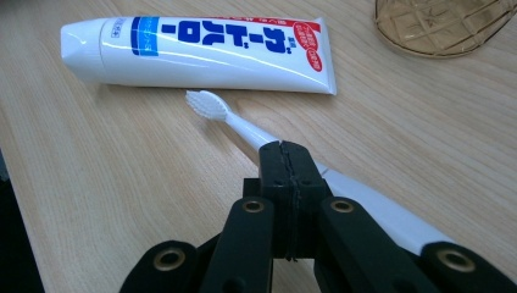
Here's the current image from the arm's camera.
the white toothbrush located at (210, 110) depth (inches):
5.3
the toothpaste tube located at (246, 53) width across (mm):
38
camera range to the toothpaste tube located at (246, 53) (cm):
14.2
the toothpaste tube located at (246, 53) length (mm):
152
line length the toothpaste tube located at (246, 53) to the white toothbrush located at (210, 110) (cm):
3.7
